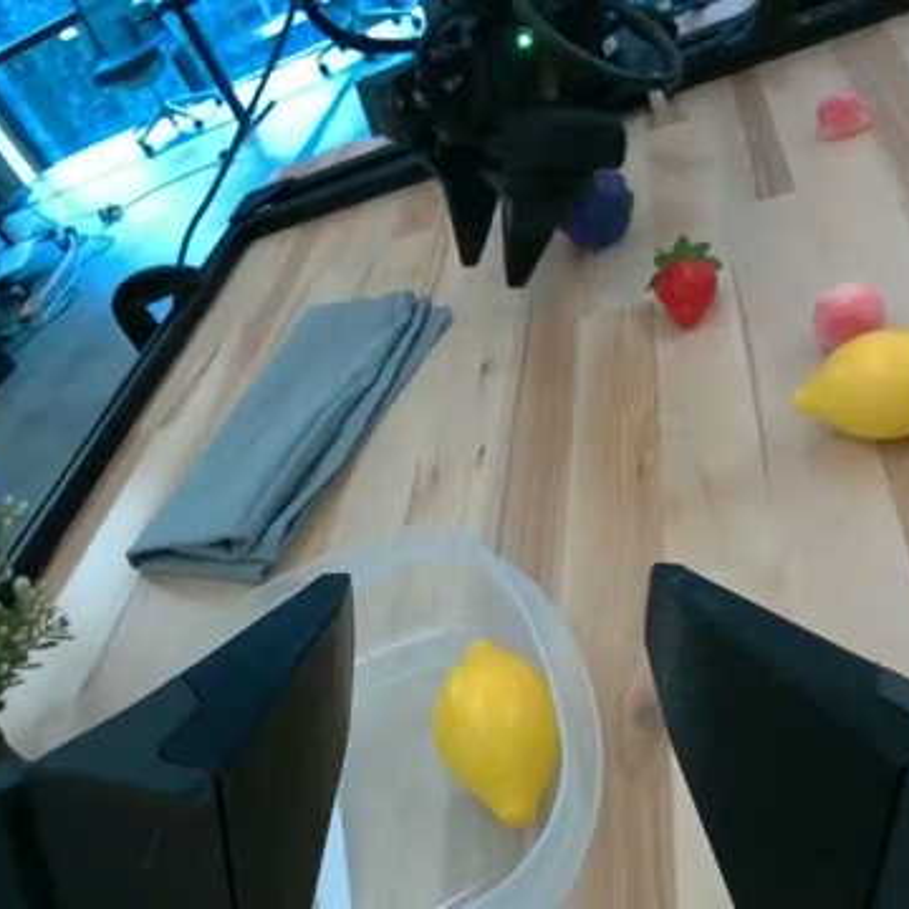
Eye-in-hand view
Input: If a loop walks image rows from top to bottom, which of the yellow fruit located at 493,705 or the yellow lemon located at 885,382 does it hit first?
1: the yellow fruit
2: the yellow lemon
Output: 2
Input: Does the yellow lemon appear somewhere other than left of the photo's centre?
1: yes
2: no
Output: 1
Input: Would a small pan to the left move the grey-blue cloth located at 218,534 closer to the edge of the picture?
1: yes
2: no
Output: 2
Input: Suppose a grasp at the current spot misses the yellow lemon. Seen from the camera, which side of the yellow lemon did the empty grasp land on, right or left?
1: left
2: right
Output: 1
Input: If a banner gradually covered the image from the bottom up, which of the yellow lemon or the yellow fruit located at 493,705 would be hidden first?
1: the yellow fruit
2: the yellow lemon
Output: 1
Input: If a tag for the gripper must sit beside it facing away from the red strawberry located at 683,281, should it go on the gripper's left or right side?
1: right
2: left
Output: 2
